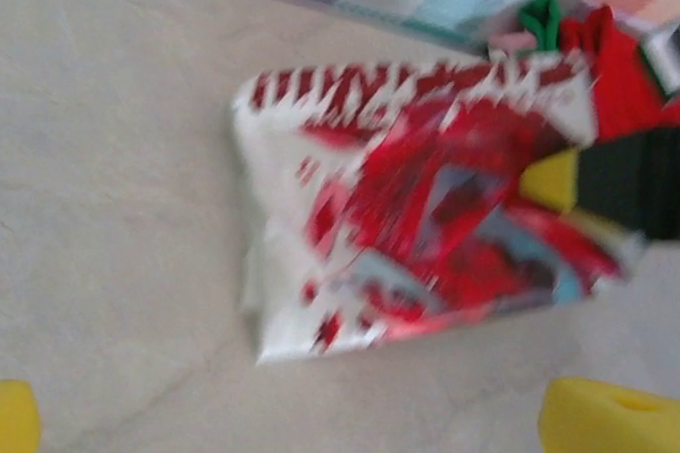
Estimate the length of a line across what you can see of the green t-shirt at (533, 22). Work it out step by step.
True size ≈ 4.0 cm
Opposite edges: (518, 22), (560, 22)
Size in pixels = 560 − 518 = 42 px
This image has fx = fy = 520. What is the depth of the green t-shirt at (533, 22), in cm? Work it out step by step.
Depth = focal length × true size ÷ size in pixels = 520 × 4.0 ÷ 42 = 49.5 cm
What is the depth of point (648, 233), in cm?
28.2
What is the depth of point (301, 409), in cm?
29.9
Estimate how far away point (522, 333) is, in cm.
40.4
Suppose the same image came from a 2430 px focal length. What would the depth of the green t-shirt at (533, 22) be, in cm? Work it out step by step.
Depth = focal length × true size ÷ size in pixels = 2430 × 4.0 ÷ 42 = 231.4 cm
